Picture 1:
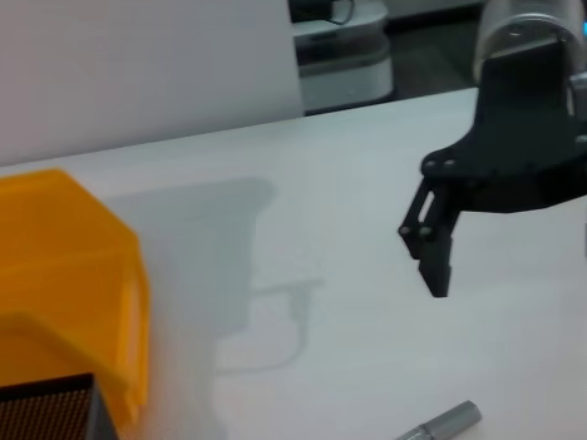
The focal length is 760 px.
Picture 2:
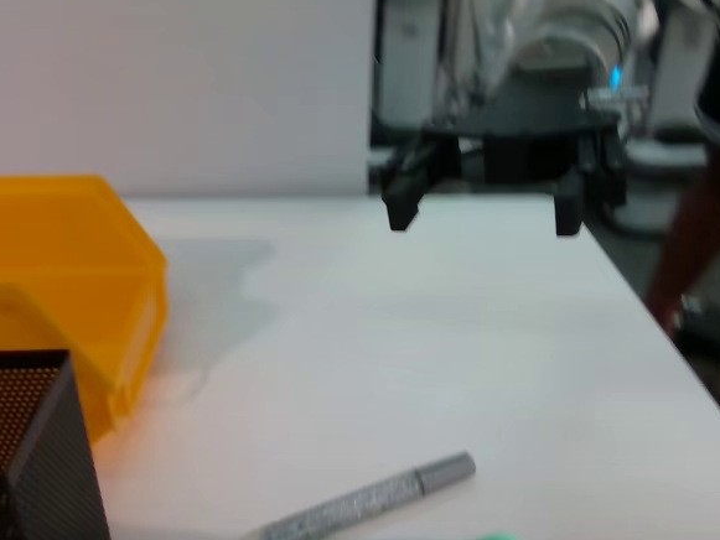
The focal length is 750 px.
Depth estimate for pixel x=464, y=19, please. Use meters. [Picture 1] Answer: 2.726 meters
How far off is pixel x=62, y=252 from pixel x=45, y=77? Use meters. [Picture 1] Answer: 0.281 meters
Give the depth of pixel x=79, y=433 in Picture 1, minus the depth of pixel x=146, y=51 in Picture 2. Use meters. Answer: -0.342 meters
